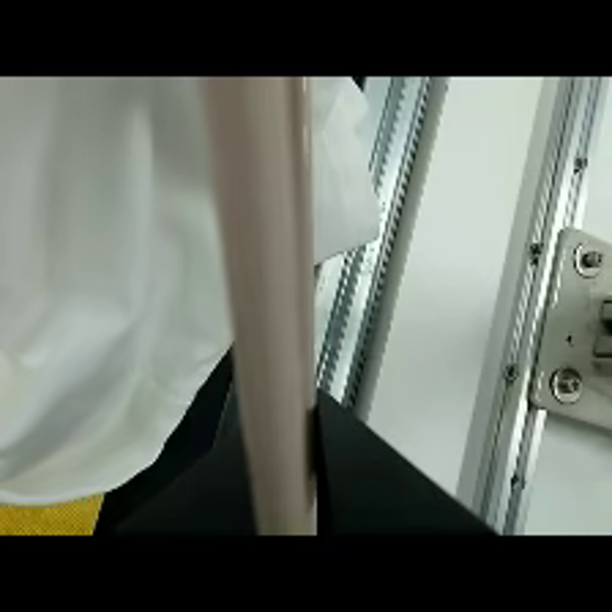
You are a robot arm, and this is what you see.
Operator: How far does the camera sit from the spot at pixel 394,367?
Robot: 32.6 cm
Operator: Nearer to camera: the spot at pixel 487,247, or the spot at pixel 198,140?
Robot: the spot at pixel 198,140
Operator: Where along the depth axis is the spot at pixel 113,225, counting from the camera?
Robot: 24.5 cm
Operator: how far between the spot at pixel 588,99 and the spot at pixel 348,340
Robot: 20.9 cm
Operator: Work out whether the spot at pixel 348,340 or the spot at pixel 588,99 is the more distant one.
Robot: the spot at pixel 588,99
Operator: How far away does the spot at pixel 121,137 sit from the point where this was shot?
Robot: 24.3 cm
